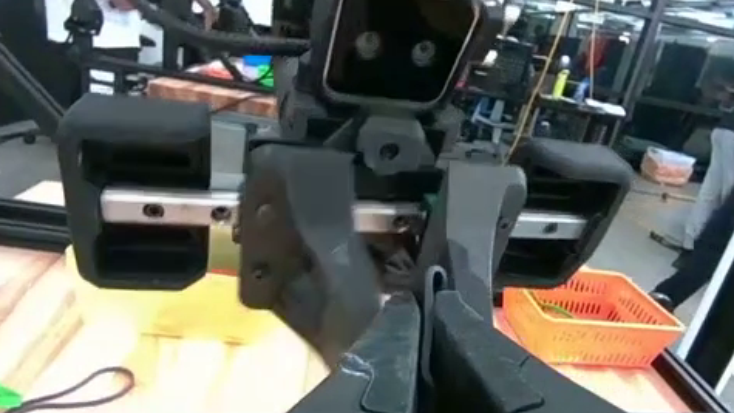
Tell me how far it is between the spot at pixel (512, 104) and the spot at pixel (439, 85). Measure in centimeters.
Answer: 426.5 centimeters
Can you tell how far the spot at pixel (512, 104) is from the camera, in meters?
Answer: 4.192 meters
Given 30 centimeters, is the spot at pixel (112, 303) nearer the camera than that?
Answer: No
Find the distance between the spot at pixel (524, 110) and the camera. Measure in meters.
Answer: 4.128 meters
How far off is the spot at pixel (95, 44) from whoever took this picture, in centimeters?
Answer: 154.6 centimeters
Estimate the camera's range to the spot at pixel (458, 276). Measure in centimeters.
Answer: 13.6 centimeters
